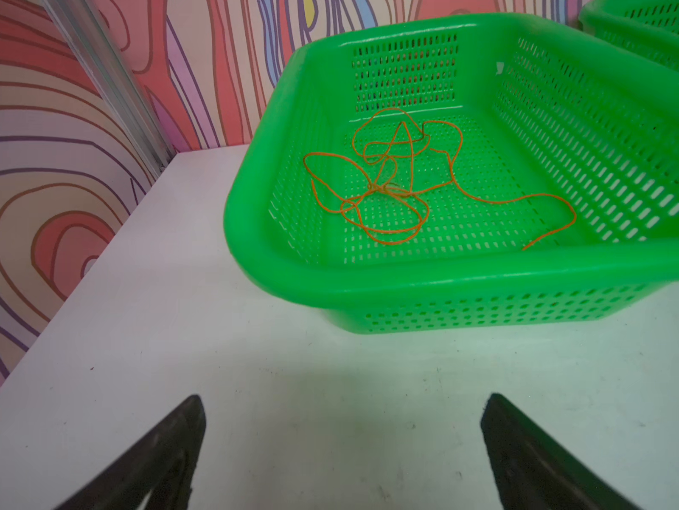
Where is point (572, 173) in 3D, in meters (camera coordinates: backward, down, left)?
(-0.225, -0.061, -0.188)

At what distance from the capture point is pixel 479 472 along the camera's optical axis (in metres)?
0.141

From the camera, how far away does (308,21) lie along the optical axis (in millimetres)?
352

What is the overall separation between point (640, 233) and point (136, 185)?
0.555m

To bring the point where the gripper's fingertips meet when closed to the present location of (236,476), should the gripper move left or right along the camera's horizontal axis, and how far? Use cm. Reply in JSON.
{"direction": "left", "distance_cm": 5.6}

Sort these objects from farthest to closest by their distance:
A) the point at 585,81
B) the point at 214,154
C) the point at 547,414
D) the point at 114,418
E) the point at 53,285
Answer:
the point at 214,154
the point at 53,285
the point at 585,81
the point at 114,418
the point at 547,414

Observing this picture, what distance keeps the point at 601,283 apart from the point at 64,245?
457 mm

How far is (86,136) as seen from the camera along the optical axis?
0.353 meters

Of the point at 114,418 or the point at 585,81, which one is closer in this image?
the point at 114,418

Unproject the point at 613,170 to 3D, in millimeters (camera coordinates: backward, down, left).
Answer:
(-191, -54, -189)

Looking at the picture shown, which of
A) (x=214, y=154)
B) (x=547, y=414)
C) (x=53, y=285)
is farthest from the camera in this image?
(x=214, y=154)

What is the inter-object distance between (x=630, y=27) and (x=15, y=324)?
0.608 m

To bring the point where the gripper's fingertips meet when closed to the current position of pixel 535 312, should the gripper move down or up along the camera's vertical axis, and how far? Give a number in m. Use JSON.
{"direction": "up", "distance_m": 0.019}

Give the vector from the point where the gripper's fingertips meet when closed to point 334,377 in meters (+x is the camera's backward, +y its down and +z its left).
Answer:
(-0.086, 0.023, 0.004)

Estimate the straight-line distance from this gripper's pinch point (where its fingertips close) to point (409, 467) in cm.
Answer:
8.1

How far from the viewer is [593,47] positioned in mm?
217

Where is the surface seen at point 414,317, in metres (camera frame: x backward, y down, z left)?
(-0.162, 0.033, -0.043)

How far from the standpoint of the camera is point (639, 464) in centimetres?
13.4

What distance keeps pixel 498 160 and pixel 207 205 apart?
324mm

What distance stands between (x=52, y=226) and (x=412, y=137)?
1.365 ft

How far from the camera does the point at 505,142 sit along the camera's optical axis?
1.014ft

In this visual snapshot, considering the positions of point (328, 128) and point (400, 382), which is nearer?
point (400, 382)

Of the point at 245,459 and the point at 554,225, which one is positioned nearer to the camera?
the point at 245,459

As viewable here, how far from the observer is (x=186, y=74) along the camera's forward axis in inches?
15.50

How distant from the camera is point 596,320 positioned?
0.179m

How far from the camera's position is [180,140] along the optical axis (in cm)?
45.6

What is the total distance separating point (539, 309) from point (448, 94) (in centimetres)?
31.7
